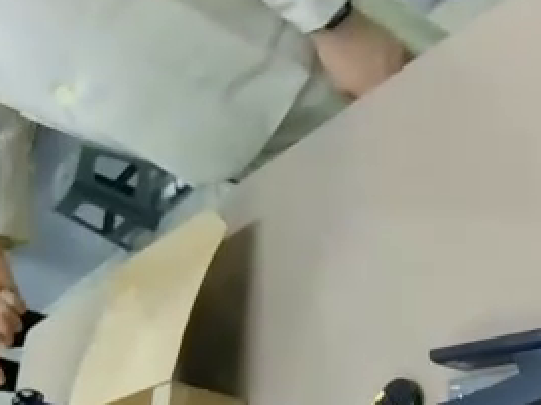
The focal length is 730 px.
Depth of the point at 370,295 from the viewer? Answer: roughly 591 millimetres
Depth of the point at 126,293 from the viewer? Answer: roughly 842 millimetres
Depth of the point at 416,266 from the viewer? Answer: roughly 559 millimetres
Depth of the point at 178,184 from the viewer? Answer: roughly 3163 millimetres
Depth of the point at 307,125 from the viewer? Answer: roughly 882 millimetres
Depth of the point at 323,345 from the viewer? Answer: roughly 616 millimetres
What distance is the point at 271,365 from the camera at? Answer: roughly 663 millimetres
